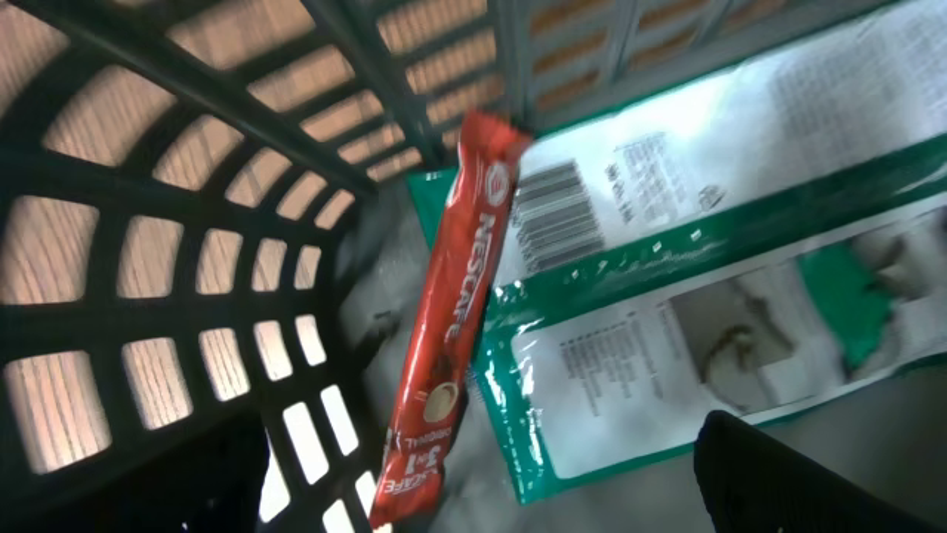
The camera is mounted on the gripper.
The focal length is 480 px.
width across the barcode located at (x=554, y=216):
1.1 inches
